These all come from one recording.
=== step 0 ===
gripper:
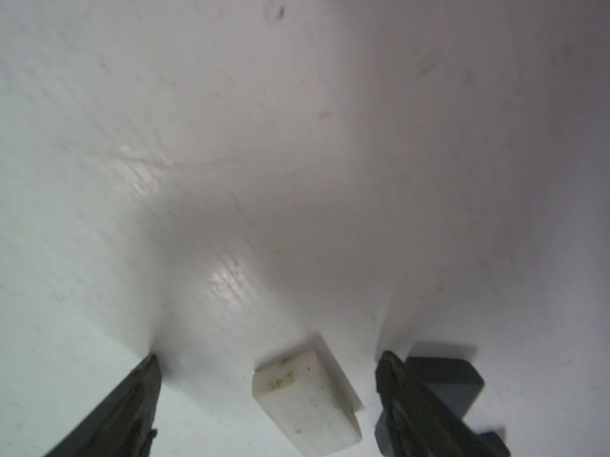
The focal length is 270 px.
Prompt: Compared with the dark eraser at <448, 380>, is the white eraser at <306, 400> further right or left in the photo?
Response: left

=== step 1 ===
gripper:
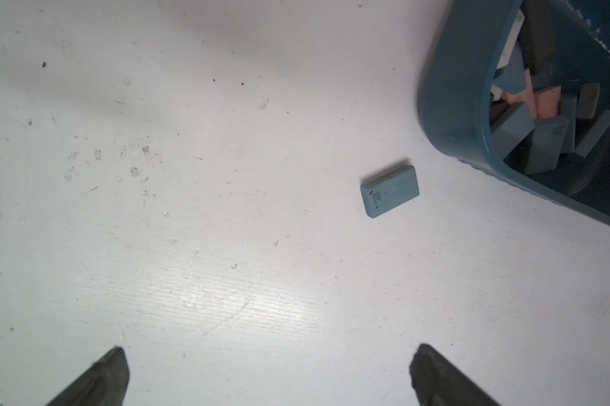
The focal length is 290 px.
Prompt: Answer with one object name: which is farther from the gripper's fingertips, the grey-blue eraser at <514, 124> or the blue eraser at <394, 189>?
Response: grey-blue eraser

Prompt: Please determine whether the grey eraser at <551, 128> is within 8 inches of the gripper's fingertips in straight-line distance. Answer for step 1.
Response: nope

